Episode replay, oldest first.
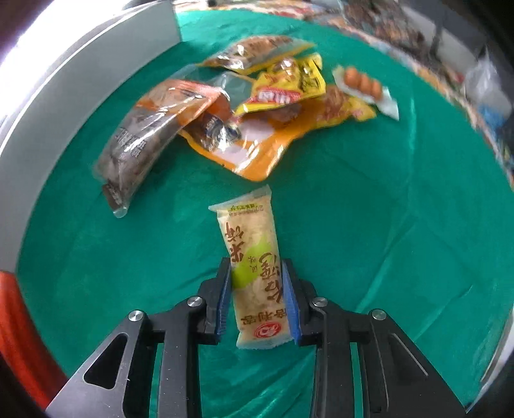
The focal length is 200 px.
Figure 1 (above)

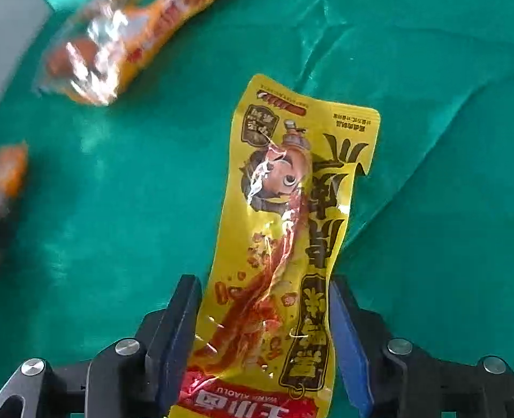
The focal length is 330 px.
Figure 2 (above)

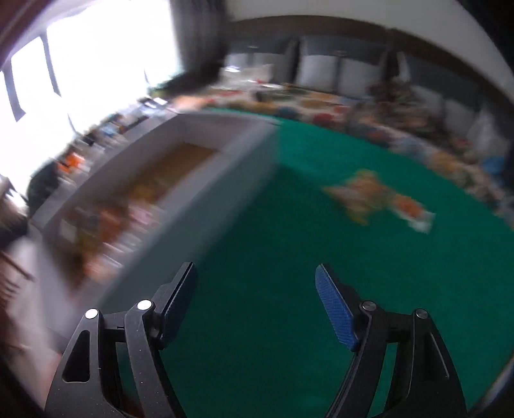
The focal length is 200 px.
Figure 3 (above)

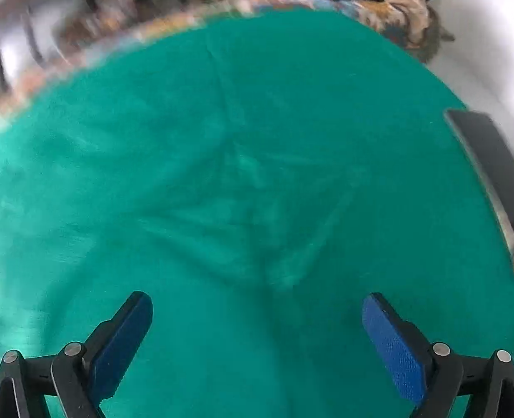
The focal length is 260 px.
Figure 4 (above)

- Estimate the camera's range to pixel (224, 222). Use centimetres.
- 14.6 cm
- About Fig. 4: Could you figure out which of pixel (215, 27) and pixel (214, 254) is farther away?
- pixel (215, 27)
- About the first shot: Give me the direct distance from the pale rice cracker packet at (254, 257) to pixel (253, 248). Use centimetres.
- 0.6 cm
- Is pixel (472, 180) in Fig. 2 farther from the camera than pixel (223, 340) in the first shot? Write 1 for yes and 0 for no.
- 1
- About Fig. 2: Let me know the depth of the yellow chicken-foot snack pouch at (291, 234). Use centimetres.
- 12.2 cm
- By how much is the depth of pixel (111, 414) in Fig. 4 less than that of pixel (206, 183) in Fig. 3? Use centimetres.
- 16.5 cm
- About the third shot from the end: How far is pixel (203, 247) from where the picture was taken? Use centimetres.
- 17.1 cm
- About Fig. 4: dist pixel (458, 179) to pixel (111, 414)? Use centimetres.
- 27.5 cm
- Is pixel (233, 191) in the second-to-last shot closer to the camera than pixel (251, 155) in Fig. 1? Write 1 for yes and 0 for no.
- 0
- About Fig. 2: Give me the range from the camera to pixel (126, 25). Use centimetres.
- 22.0 cm
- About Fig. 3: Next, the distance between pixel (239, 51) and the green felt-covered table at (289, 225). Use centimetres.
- 147.9 cm
